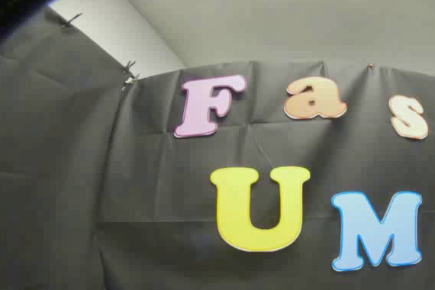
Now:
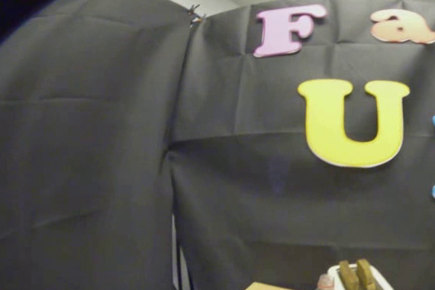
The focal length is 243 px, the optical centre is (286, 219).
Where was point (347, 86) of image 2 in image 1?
[254, 174]
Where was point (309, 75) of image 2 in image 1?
[221, 161]
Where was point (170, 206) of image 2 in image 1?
[102, 281]
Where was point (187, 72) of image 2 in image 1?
[114, 150]
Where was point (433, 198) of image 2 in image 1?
[334, 270]
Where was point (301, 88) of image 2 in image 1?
[213, 176]
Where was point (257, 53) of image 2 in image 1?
[177, 132]
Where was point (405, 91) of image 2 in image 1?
[306, 176]
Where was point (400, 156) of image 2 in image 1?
[301, 237]
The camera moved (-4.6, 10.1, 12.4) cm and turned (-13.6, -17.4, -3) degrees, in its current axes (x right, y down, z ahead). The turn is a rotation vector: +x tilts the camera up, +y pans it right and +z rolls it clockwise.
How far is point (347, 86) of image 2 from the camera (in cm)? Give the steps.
Match in image 1: (254, 174)
Lens distortion: too large to triangulate
Depth ~ 67.2 cm
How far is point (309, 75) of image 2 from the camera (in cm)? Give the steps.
Match in image 1: (221, 161)
Lens distortion: too large to triangulate
Depth ~ 69.6 cm
